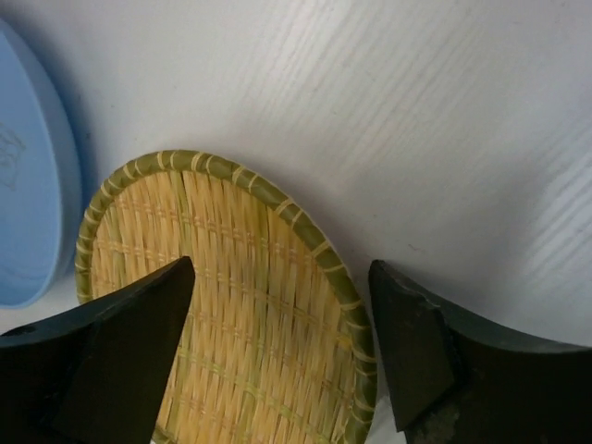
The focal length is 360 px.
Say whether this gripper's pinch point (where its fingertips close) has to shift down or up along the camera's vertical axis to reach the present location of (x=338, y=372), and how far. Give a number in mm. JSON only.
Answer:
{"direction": "down", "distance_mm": 44}

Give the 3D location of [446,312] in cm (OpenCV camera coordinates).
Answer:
(3.8, 2.2, 9.3)

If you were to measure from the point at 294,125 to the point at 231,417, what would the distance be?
14.6cm

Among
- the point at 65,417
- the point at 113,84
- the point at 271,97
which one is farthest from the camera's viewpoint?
the point at 113,84

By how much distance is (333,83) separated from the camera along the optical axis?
13.9 centimetres

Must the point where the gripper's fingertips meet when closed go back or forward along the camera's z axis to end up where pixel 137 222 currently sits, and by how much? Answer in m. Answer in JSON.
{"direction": "forward", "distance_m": 0.037}

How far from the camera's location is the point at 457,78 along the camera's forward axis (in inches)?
4.81

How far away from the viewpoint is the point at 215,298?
18.0 cm

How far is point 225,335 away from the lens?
0.18m

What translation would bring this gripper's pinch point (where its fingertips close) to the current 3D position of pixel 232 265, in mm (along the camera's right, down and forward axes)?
(-23, 1, 23)

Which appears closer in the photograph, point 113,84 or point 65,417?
point 65,417

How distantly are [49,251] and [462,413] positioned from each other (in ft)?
0.84

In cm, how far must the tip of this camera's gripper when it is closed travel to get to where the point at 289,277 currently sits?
1.0

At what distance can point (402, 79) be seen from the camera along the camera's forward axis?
0.13 metres

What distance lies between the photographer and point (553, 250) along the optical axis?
0.401ft

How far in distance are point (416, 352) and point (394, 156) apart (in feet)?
0.23

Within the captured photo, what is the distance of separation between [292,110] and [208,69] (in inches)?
1.73

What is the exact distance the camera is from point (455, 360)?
0.236 ft

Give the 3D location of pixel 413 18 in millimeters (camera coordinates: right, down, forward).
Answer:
(39, -70, 124)

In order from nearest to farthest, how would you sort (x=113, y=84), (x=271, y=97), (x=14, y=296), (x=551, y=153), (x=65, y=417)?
1. (x=65, y=417)
2. (x=551, y=153)
3. (x=271, y=97)
4. (x=113, y=84)
5. (x=14, y=296)

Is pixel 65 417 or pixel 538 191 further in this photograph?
pixel 538 191

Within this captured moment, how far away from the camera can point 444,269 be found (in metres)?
0.14

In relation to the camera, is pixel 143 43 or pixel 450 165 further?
pixel 143 43

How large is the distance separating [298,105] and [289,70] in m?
0.01

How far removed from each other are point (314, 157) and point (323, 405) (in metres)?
0.10

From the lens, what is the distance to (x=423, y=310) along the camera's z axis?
95 mm

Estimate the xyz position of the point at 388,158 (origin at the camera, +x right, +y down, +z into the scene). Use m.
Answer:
(0.034, -0.025, 0.137)
